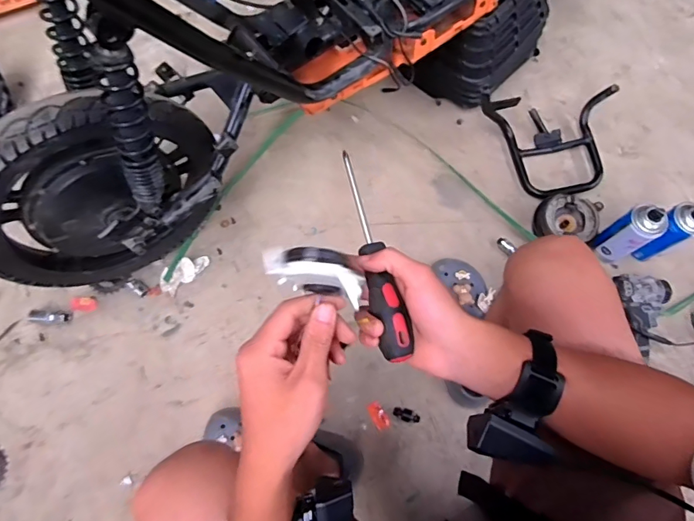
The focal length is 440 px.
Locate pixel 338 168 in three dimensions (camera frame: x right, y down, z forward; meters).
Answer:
(-0.017, -0.200, 0.971)

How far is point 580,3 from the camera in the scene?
1.071 m

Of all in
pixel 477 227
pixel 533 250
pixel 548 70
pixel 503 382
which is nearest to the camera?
pixel 503 382

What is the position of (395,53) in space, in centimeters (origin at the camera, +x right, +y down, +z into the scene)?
(8.7, -36.8, 78.7)

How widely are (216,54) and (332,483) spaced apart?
475 mm

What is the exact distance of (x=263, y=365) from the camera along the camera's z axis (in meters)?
0.307

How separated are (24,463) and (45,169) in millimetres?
544

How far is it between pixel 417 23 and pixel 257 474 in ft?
2.369

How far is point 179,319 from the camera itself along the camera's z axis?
89.0cm

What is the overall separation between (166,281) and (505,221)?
2.268 ft

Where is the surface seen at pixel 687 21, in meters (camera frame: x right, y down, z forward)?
(0.850, -0.595, 1.057)

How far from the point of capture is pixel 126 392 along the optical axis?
89.2 centimetres

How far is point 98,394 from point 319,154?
646 millimetres

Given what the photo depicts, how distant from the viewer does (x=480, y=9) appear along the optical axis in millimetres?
792

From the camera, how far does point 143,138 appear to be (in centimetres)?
57.6

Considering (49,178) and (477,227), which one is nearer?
(49,178)

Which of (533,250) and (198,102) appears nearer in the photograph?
(533,250)

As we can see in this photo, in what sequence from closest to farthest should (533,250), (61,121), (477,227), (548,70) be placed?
(533,250) → (61,121) → (477,227) → (548,70)

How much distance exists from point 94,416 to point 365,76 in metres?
0.781

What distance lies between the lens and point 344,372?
0.822 m

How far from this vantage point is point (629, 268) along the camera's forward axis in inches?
33.76

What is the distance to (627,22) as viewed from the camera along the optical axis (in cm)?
105.9
